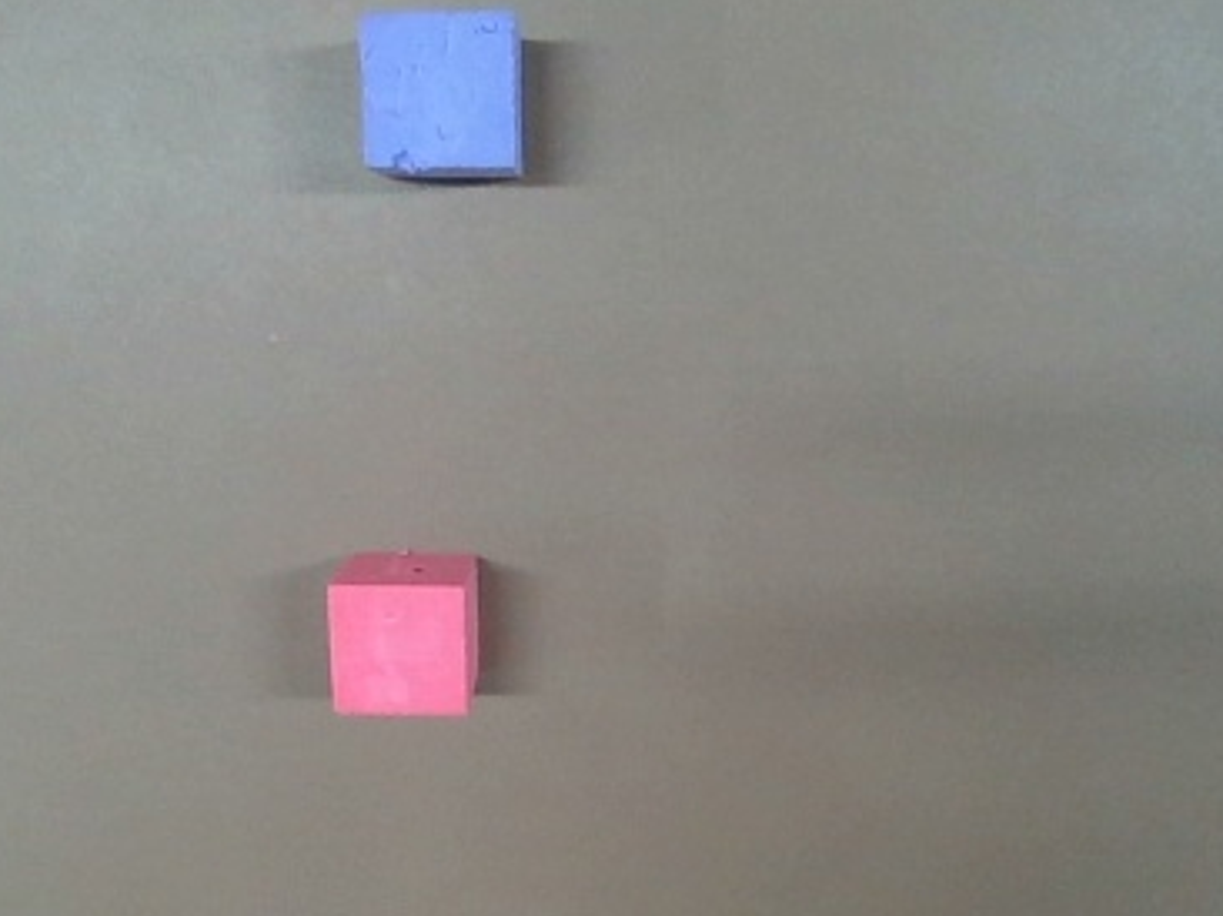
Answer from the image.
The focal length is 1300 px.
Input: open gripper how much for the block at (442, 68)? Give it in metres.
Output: 0.062 metres
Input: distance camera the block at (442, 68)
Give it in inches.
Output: 20.1 inches
